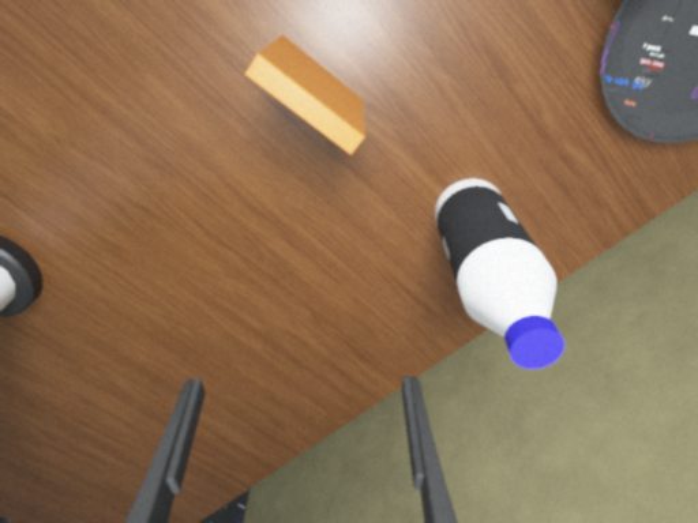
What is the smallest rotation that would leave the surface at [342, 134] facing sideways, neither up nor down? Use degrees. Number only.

90

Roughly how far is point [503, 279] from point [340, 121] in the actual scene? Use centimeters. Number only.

14.0

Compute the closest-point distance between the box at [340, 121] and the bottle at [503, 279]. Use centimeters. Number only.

10.7

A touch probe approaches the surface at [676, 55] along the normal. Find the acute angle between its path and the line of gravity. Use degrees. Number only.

0

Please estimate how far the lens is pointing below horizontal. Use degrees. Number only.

59

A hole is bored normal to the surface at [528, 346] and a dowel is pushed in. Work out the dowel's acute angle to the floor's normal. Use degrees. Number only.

0

